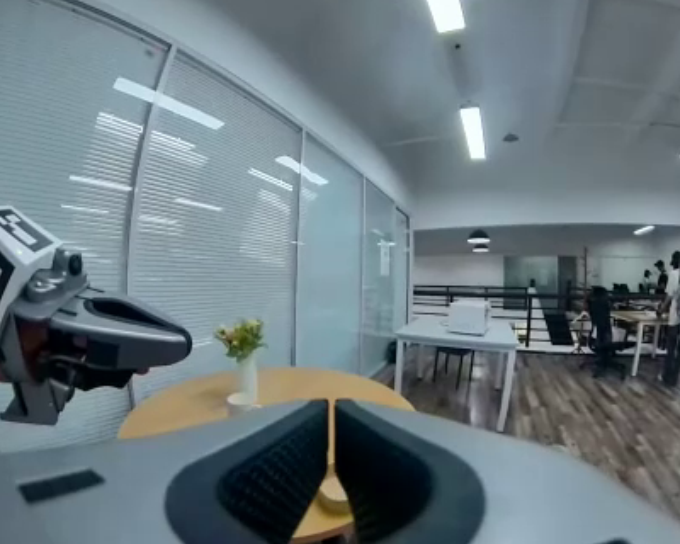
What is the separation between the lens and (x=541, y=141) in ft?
11.65

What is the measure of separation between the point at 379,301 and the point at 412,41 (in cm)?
305.0

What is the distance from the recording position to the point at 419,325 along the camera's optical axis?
96.87 inches

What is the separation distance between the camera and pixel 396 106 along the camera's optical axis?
3158 millimetres

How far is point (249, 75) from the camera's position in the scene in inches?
54.88

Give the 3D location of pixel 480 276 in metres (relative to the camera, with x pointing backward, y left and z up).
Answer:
(-5.828, -3.413, -0.102)

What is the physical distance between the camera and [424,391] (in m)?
2.59

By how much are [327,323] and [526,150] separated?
451.9 centimetres

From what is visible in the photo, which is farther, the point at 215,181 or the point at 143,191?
the point at 215,181

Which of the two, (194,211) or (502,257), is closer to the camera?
(194,211)

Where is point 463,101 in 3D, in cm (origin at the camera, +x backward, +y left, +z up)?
(-294.7, -169.9, 232.9)

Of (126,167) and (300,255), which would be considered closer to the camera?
(126,167)

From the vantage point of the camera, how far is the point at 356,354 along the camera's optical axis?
267.2cm

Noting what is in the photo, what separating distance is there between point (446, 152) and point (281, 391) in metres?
4.66

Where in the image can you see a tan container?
[334,492]

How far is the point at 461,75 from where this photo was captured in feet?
8.37

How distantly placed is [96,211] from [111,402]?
0.80 m

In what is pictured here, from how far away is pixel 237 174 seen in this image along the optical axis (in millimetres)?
1362
